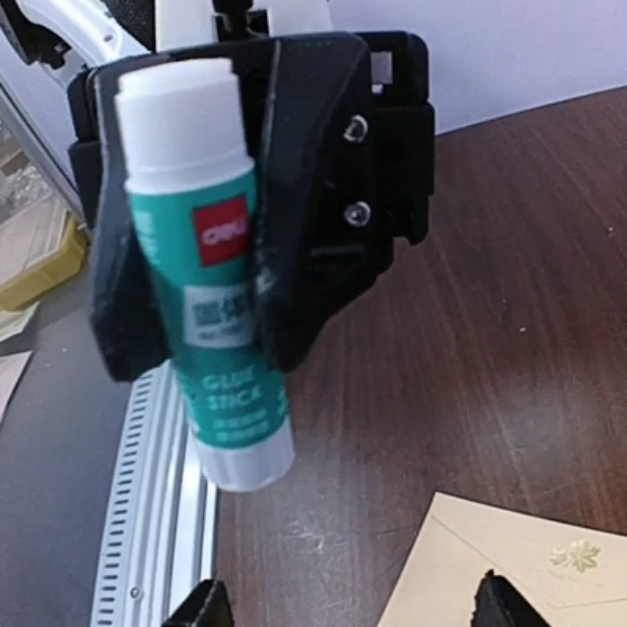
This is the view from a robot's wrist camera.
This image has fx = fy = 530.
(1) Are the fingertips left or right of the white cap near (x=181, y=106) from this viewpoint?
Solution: right
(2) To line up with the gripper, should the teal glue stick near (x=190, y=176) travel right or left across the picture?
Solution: right
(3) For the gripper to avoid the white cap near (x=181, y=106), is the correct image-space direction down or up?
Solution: down
